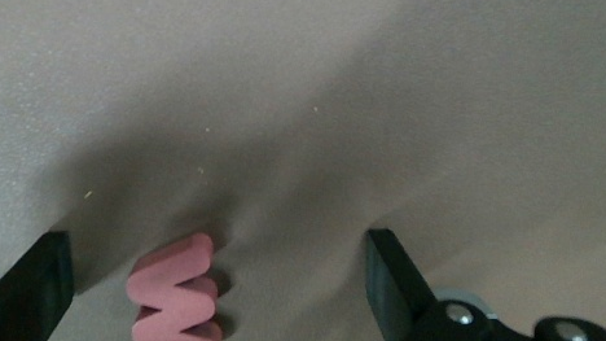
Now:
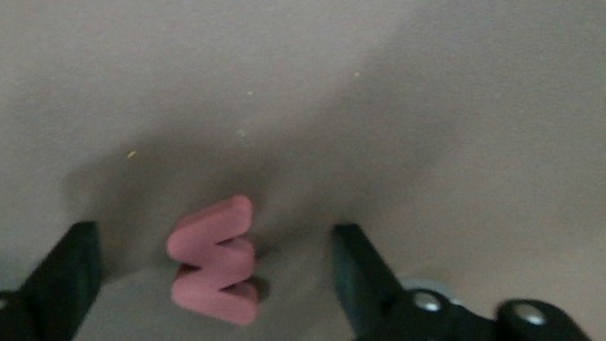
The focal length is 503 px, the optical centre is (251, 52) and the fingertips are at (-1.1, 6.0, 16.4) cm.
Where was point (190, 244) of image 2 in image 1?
[149, 286]
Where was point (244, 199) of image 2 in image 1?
[203, 238]
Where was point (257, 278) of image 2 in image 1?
[220, 315]
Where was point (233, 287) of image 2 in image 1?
[195, 328]
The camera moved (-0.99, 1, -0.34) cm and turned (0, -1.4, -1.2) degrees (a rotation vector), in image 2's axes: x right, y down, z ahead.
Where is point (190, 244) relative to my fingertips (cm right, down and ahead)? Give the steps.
Same point in image 1: (149, 286)
Lens distortion: small
Without the rotation = (149, 286) rotated by (0, 1.4, 1.2) degrees = (157, 283)
Shift in y = 283 − 244 = 39 px
Pixels from centre = 283 − 52 = 231 px
Depth = (focal length × move down − pixels from centre × move ahead) ÷ shift = (503 × 1 − 231 × (-0.34)) ÷ 39 = (503 − (-78.54)) ÷ 39 = 581.54 ÷ 39 = 14.9 cm
Right of the camera = (x − centre x) × depth ÷ focal length = (190 − 251) × 14.9 ÷ 503 = -1.8 cm
Down from the camera = (y − centre y) × depth ÷ focal length = (244 − 52) × 14.9 ÷ 503 = 5.7 cm
Offset = (right, down, depth) − fingertips = (-1.8, 5.7, 14.9) − (-1.1, 6.0, 16.4) = (-0.7, -0.3, -1.5) cm
Between the fingers? yes
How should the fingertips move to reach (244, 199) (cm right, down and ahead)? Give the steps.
Same point in image 1: (203, 238)
Lens distortion: small
Without the rotation = (203, 238) rotated by (0, 1.4, 1.2) degrees = (212, 237)
Shift in y = 237 − 199 = 38 px
Pixels from centre = 237 − 52 = 185 px
Depth = (focal length × move down − pixels from centre × move ahead) ÷ shift = (503 × 1 − 185 × (-0.34)) ÷ 38 = (503 − (-62.9)) ÷ 38 = 565.9 ÷ 38 = 14.9 cm
Right of the camera = (x − centre x) × depth ÷ focal length = (244 − 251) × 14.9 ÷ 503 = -0.2 cm
Down from the camera = (y − centre y) × depth ÷ focal length = (199 − 52) × 14.9 ÷ 503 = 4.4 cm
Offset = (right, down, depth) − fingertips = (-0.2, 4.4, 14.9) − (-1.1, 6.0, 16.4) = (0.9, -1.6, -1.5) cm
Between the fingers? maybe
